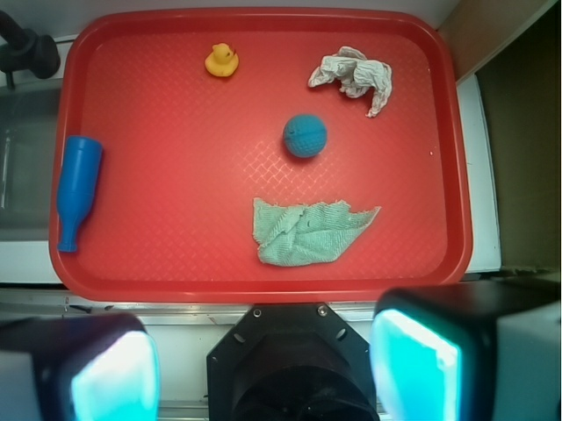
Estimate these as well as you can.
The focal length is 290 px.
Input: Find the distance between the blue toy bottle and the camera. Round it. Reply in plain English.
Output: Roughly 27 cm.
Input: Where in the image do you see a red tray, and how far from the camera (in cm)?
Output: 176,281, 29 cm
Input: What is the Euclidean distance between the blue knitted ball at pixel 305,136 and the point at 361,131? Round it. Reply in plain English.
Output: That's roughly 7 cm.
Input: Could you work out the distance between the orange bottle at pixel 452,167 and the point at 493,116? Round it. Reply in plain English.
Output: This photo doesn't show any orange bottle.
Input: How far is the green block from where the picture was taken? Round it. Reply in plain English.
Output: The camera can't see the green block from here.
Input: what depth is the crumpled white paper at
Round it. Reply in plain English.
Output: Somewhere near 29 cm.
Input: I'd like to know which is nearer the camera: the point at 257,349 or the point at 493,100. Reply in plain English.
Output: That's the point at 257,349.
